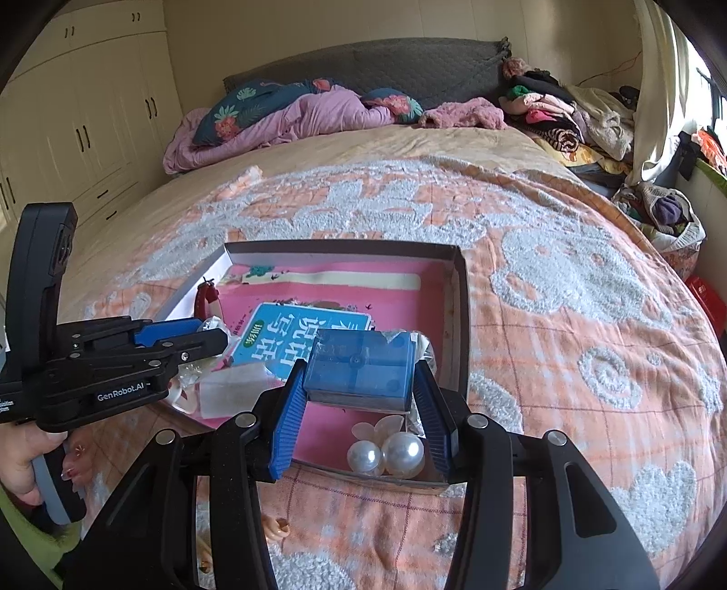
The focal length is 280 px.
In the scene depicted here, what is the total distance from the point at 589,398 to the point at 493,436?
177mm

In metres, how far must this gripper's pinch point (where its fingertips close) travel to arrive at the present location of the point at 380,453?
0.052

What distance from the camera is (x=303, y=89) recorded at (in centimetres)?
123.1

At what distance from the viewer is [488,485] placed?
0.046 metres

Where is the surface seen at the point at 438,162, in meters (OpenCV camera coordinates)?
(0.184, -0.324, 0.589)

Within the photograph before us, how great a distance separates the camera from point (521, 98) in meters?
0.980

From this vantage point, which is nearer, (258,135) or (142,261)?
(142,261)

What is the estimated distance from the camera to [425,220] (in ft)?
1.305

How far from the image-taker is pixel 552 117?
3.052 ft

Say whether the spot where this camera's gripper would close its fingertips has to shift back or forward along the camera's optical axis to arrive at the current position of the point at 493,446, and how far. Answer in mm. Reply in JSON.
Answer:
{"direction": "back", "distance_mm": 71}

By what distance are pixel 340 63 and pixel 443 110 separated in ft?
3.112

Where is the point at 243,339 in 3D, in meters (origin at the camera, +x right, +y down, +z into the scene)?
(-0.115, 0.040, 0.255)

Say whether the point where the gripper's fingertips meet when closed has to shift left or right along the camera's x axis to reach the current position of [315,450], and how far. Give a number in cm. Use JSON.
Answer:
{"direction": "left", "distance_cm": 3.3}

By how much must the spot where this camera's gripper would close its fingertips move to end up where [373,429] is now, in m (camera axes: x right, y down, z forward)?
(0.006, 0.042, 0.024)

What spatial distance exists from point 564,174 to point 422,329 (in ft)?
2.239

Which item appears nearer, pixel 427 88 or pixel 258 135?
pixel 258 135

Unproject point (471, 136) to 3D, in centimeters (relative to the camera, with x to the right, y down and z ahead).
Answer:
(42.9, -62.6, 88.8)

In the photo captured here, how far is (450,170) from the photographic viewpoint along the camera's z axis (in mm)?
571

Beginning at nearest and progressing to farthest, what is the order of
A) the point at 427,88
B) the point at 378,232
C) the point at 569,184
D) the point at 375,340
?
the point at 375,340
the point at 378,232
the point at 569,184
the point at 427,88

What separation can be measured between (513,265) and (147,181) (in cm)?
273.5

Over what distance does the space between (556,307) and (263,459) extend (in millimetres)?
284

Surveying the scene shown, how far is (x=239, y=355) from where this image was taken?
0.793ft

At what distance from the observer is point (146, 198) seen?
106.9 centimetres

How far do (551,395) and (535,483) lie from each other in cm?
15.3

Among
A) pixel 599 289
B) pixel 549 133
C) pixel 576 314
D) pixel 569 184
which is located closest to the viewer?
pixel 576 314

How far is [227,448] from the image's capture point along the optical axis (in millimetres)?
59

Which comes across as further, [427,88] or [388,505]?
[427,88]
